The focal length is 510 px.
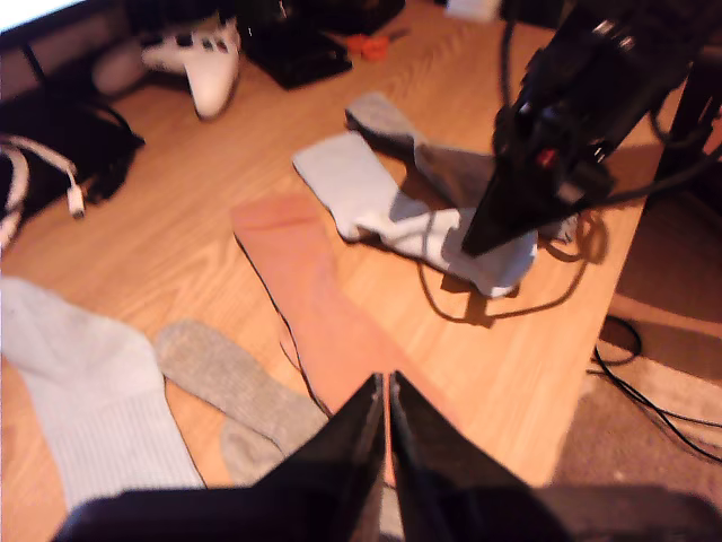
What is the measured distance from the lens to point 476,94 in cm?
55.6

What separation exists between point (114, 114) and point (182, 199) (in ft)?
0.503

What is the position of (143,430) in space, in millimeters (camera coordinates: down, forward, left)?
(90, 301, 132)

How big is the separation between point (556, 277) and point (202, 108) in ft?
1.216

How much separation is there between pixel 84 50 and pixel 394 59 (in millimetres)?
355

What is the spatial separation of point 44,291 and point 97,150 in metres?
0.200

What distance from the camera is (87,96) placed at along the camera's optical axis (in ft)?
1.788

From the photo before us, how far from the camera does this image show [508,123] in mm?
283

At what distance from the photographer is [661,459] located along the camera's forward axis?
104.3 cm

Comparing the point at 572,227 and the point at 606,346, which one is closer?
the point at 572,227

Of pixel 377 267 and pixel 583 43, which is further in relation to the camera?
pixel 377 267

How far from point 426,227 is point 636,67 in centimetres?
18.4

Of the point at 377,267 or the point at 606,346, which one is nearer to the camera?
the point at 377,267

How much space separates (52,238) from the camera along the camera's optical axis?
413 mm

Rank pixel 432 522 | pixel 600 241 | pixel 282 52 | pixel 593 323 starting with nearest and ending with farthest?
pixel 432 522 → pixel 593 323 → pixel 600 241 → pixel 282 52

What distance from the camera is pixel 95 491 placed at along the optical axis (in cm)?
27.9

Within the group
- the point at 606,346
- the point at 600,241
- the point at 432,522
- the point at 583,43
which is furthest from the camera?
the point at 606,346

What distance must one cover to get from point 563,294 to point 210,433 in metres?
0.260

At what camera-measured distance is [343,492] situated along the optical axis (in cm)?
7.8

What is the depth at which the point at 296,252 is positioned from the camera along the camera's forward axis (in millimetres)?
396

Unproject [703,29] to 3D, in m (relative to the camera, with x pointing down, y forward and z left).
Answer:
(-0.108, 0.223, -0.147)

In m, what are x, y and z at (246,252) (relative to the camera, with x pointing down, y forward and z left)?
(-0.020, 0.403, 0.097)

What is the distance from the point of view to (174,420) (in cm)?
31.0
